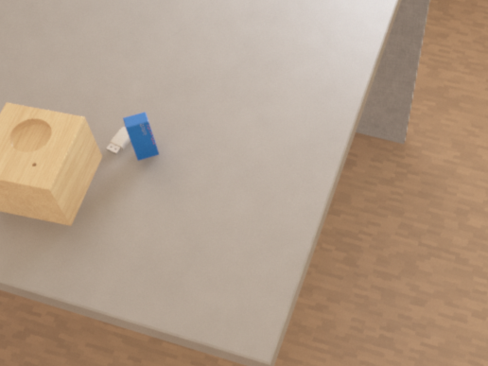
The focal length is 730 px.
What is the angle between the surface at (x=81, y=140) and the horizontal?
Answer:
90 deg.
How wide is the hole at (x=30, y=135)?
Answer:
4.3cm.
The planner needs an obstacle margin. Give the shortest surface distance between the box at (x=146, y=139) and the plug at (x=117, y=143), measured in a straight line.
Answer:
1.2cm.
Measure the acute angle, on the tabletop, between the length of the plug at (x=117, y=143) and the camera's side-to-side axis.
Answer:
60 deg.
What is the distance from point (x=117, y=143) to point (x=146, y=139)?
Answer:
4.8cm.
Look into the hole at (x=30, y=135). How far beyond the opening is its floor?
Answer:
1.0cm.
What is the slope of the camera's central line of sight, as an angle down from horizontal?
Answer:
57 deg.
